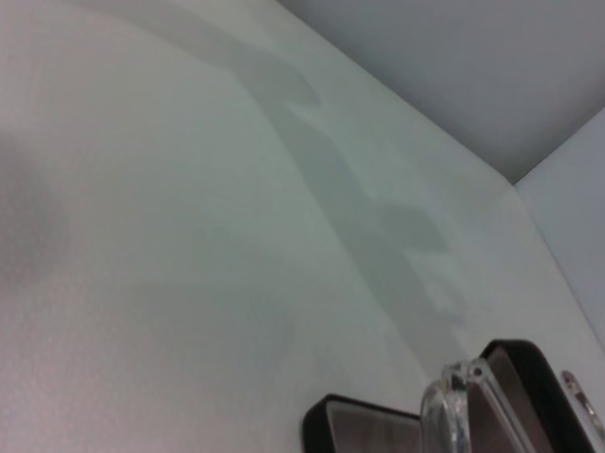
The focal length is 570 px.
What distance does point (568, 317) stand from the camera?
536 mm

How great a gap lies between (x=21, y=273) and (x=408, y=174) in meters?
0.35

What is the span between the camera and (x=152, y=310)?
228 millimetres

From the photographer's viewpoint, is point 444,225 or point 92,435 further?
point 444,225

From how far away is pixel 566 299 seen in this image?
562mm

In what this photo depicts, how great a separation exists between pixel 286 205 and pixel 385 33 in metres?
0.33

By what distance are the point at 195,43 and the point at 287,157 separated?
0.336 ft

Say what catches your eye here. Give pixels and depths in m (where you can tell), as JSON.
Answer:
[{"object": "pale wall", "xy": [455, 56], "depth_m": 0.610}, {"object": "glasses", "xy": [454, 410]}]

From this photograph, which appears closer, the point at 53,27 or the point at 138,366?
the point at 138,366

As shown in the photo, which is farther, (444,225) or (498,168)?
(498,168)

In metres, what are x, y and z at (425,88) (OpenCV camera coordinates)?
(0.135, -0.151, 0.632)

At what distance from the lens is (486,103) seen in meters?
0.65

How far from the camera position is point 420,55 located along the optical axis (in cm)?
60.8

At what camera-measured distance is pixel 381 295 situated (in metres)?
0.34

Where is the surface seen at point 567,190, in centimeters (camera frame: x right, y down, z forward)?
(28.6, -3.9, 62.2)

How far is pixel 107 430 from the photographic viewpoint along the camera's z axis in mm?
186

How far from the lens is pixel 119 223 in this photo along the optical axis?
245 mm

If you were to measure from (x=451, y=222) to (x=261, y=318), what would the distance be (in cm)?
27.2
